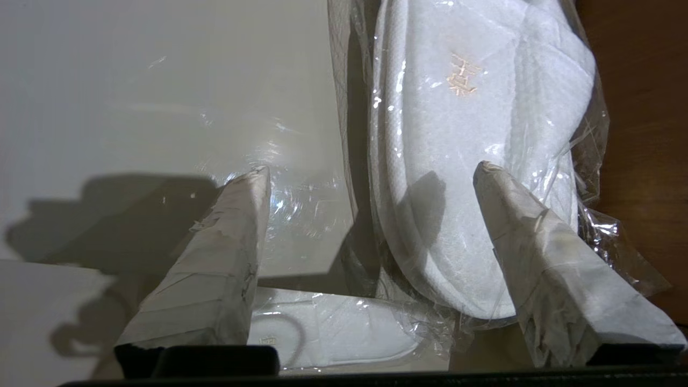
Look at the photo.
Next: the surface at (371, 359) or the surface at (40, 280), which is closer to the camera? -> The surface at (40, 280) is closer to the camera.
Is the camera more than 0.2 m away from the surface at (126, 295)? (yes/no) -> Yes.
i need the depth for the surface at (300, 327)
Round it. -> It's roughly 0.33 m from the lens.
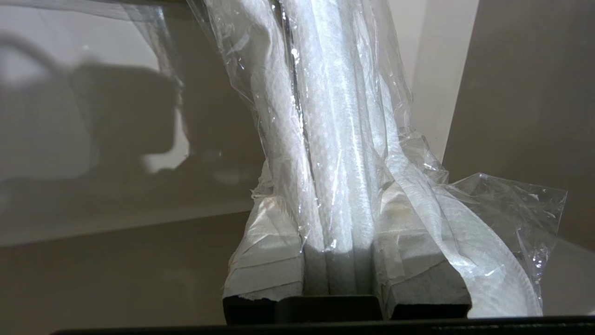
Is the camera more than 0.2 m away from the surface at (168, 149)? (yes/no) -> Yes.
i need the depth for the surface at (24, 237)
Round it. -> It's roughly 0.49 m from the lens.
